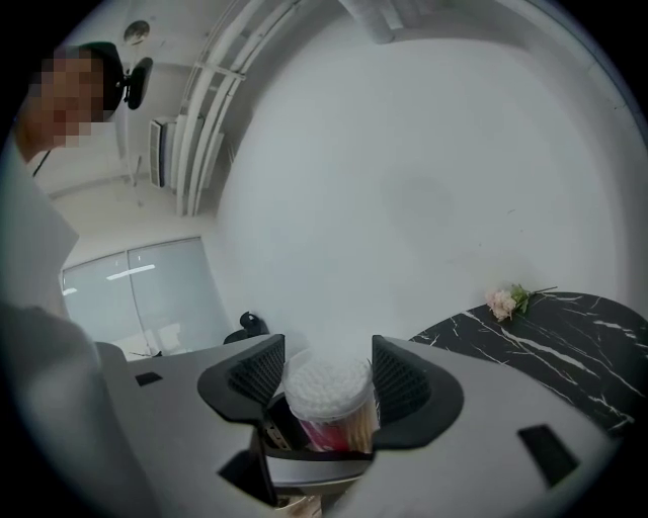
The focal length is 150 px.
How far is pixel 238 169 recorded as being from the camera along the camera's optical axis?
1334 mm

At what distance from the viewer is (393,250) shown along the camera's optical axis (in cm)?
63.1

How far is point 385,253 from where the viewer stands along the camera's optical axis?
657mm

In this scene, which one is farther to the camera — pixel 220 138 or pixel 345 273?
pixel 220 138

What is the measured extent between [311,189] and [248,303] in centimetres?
165.7

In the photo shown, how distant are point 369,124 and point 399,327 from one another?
967 millimetres

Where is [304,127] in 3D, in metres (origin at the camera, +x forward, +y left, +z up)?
(0.754, 0.134, 0.809)

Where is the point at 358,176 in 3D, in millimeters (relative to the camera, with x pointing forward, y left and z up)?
(646, -149, 390)

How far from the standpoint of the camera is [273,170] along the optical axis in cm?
99.4

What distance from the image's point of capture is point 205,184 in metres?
1.604

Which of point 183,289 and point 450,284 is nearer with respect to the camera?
point 450,284

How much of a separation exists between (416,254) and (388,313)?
1.041ft

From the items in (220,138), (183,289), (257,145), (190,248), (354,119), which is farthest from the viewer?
(190,248)

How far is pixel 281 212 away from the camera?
1.030 metres

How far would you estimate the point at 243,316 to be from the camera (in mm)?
1828

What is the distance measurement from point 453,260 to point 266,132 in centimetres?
148.0

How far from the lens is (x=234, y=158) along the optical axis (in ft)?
4.486

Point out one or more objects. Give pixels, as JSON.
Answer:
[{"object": "flower", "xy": [506, 300]}]
